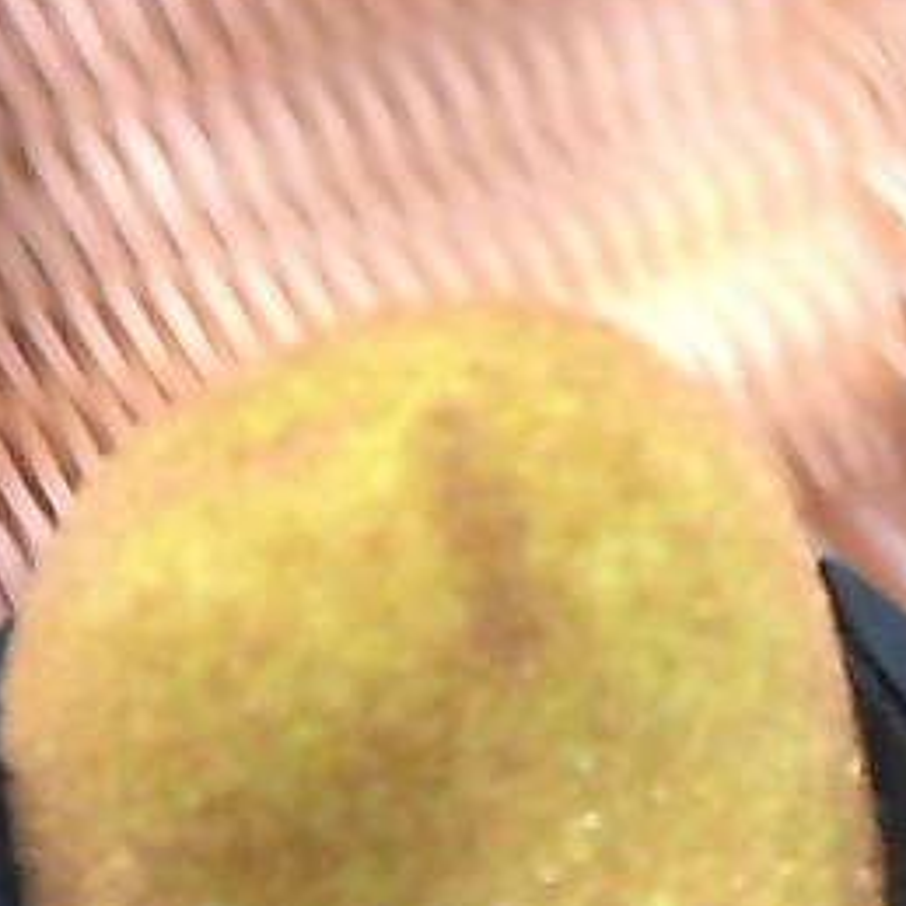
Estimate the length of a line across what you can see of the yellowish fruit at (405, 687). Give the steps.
Actual span ≈ 4.9 cm
Edges: (1, 687), (848, 687)
Apparent span = 848 - 1 = 847 px
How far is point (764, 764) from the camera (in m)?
0.085
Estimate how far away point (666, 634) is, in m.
0.085
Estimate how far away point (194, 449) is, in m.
0.092
